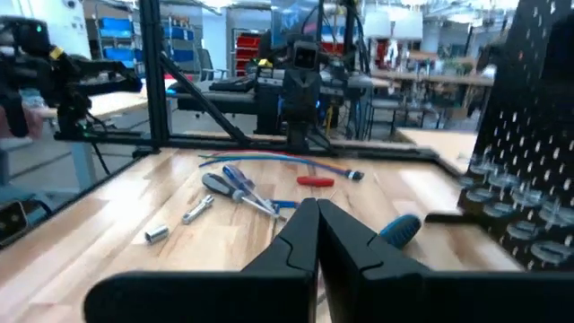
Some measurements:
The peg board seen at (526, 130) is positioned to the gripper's right.
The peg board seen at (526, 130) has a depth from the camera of 350mm.
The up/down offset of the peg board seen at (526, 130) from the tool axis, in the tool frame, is 30mm down.
